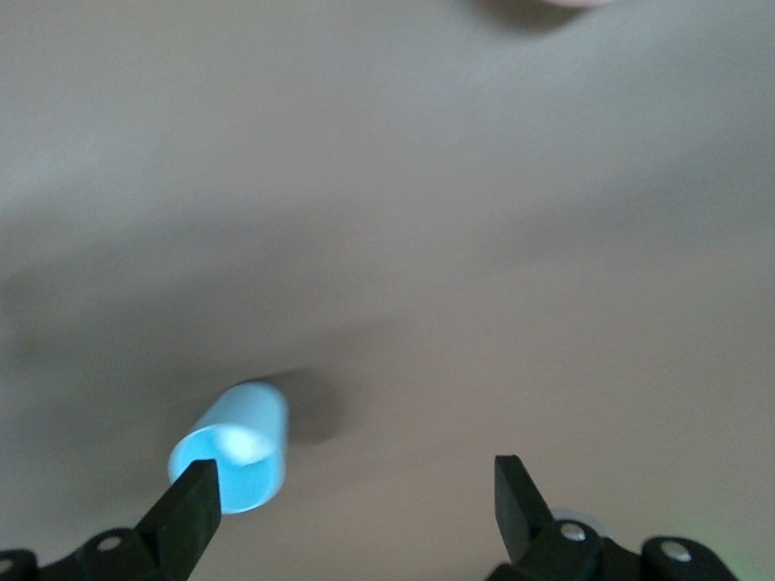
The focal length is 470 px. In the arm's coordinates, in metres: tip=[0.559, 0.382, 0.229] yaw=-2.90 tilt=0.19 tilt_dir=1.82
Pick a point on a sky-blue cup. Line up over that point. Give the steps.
Sky-blue cup: pixel (251, 456)
Spot straight below the gripper: (374, 279)
Gap right in the image ≈ -0.100 m
Gap up in the image ≈ -0.136 m
Image right, in the arm's axes = (cos(yaw), sin(yaw)) = (cos(-2.90), sin(-2.90)) = (-0.971, -0.239)
Image up, in the arm's axes = (-sin(yaw), cos(yaw)) = (0.239, -0.971)
Move = gap right * image right + gap up * image up = -0.100 * (-0.971, -0.239) + (-0.136) * (0.239, -0.971) = (0.065, 0.156) m
New position = tip + move = (0.559, 0.382) + (0.065, 0.156) = (0.624, 0.538) m
Length of the move = sqrt(0.065^2 + 0.156^2) = 0.169 m
Lined up already (within 0.02 m)? 0.169 >= 0.02, so no
